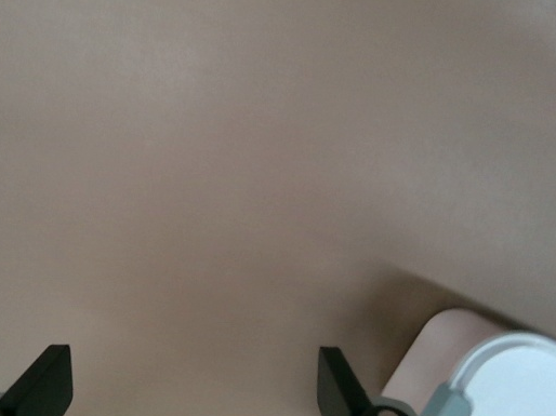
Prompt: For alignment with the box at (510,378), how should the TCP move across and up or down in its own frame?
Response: 304 millimetres right, 131 millimetres down

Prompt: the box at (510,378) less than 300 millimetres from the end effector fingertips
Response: no

